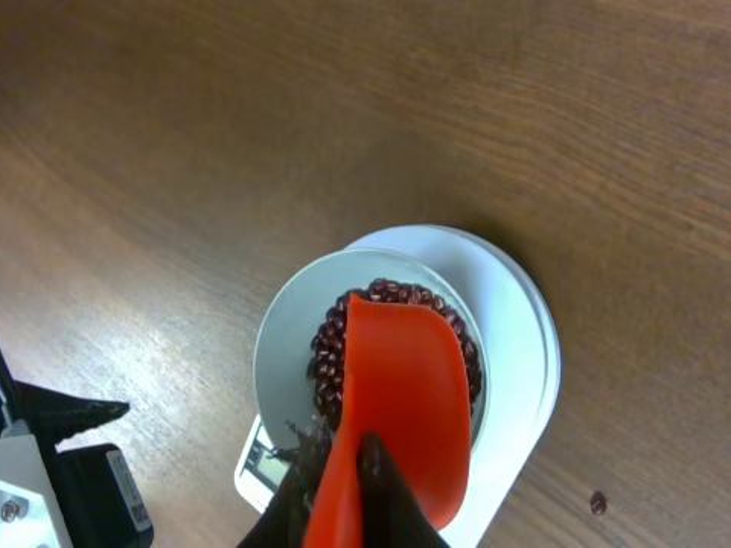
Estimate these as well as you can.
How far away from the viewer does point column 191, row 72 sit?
0.412 meters
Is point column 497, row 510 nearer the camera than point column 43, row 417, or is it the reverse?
point column 43, row 417
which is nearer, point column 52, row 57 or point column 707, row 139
point column 707, row 139
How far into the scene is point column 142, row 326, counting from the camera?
0.410 meters
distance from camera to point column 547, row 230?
0.283 meters
